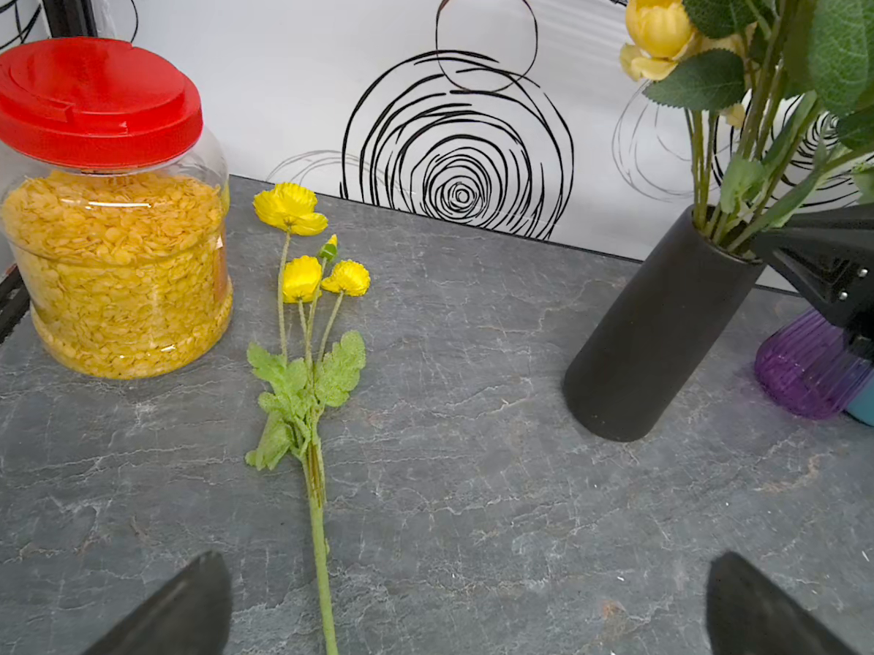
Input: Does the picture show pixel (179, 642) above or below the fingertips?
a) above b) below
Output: b
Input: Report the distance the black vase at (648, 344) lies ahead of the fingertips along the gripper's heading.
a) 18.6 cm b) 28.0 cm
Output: b
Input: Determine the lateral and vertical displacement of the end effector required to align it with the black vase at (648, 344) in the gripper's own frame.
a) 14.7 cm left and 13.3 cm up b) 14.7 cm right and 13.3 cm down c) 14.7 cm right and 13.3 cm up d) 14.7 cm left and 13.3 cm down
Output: b
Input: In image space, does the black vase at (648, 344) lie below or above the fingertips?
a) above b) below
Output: a
